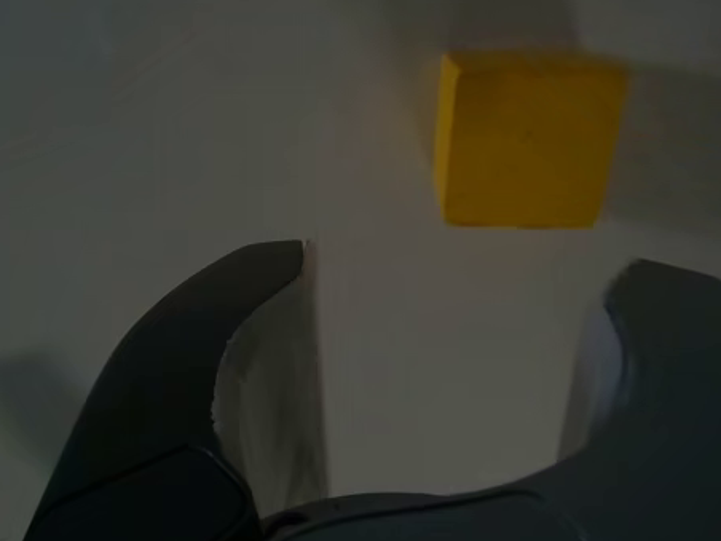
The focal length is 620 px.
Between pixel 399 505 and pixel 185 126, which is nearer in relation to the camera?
pixel 399 505

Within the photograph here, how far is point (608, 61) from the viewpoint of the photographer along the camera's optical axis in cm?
18.8

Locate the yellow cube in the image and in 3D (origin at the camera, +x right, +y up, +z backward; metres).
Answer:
[530,138], at (0.042, 0.033, -0.159)

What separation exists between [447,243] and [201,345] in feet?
0.459

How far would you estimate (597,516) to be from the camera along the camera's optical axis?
0.060 meters

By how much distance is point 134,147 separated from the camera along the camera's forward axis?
203 mm

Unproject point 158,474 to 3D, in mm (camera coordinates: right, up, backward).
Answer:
(-23, -23, -67)

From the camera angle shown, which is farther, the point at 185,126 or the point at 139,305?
the point at 139,305

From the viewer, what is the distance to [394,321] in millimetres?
227

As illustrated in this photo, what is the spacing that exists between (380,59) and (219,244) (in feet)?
0.268

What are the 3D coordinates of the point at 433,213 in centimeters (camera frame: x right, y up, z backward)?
(2.4, 1.9, -20.9)

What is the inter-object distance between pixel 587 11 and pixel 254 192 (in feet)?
0.367

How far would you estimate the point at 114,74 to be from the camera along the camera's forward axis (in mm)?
193

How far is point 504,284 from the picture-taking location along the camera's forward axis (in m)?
0.219

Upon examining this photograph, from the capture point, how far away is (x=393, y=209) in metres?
0.209

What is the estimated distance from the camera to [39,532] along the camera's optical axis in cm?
6.2

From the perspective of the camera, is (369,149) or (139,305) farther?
(139,305)
